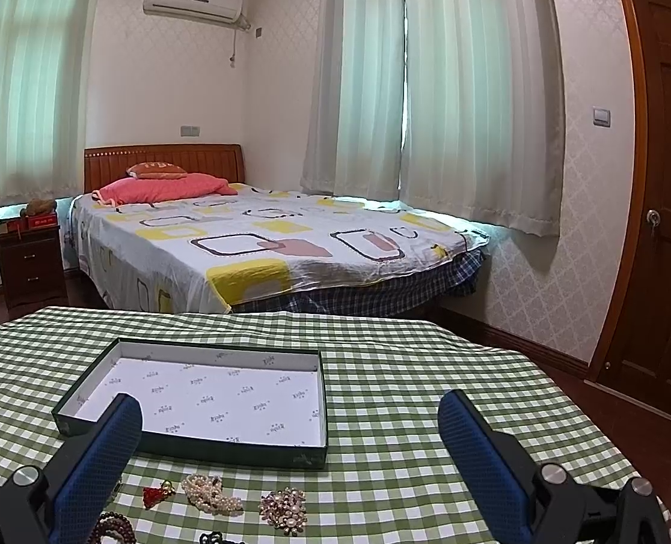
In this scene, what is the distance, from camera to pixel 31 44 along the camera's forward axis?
1.468m

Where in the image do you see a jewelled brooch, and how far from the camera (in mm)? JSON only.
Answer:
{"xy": [284, 508], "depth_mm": 291}

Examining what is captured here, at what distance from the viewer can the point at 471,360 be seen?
2.033 ft

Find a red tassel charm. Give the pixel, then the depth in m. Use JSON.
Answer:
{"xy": [156, 495], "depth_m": 0.275}

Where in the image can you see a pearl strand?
(212,493)

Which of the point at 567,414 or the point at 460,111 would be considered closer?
the point at 567,414

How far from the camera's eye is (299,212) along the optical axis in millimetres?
1701

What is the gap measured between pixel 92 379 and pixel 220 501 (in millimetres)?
281

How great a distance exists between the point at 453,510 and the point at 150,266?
95.5 cm

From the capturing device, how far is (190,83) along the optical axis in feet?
8.472

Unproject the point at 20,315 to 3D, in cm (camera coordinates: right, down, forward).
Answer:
(-182.1, 22.6, 155.3)

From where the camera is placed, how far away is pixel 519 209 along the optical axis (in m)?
1.555

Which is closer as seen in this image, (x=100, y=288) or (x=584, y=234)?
(x=584, y=234)

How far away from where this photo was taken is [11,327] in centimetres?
54.0

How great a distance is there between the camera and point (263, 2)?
2541mm

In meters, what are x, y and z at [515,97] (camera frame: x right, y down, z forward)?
(0.865, -0.818, 1.440)

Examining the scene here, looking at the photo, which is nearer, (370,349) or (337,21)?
(370,349)

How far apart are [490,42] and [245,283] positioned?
1.646 meters

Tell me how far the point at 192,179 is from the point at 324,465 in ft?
7.742

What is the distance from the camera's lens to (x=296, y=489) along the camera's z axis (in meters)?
0.318
